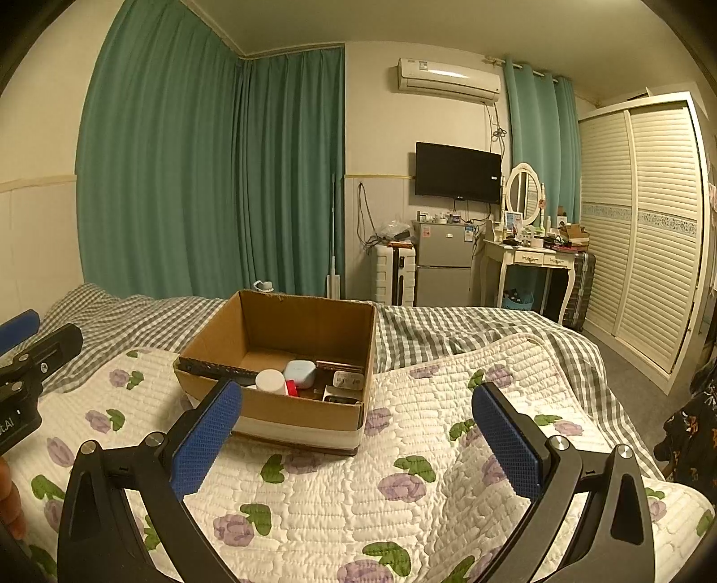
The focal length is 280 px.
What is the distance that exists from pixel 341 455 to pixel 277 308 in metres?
0.23

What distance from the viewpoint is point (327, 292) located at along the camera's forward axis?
2.26 metres

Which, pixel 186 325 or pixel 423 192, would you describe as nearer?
pixel 186 325

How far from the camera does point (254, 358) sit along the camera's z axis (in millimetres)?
412

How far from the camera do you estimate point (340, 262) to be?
2.17 meters

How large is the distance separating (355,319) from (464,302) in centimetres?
163.5

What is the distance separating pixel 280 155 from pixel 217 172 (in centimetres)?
53.4

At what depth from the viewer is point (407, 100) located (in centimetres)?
172.2

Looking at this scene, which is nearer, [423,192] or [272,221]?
[423,192]

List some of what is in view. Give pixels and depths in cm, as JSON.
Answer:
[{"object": "black remote", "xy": [215, 368], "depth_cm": 27.0}, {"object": "floral quilt", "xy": [358, 493], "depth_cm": 22.6}, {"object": "white round jar", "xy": [269, 381], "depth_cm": 26.2}, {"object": "white socket block", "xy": [347, 381], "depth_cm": 33.4}, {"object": "open cardboard box", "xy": [295, 411], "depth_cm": 24.0}, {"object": "dressing table", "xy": [533, 260], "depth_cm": 162.4}]

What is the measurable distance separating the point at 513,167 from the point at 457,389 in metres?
2.18

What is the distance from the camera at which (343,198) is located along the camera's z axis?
6.597 ft

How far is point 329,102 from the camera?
1776mm

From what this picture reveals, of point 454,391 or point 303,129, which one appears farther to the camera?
point 303,129

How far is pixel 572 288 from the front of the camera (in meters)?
1.67

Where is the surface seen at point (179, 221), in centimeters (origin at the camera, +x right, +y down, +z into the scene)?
(-101.4, -45.1, 128.3)

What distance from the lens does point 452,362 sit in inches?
15.39

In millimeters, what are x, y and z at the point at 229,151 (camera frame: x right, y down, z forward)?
(-1008, -1169, 1765)
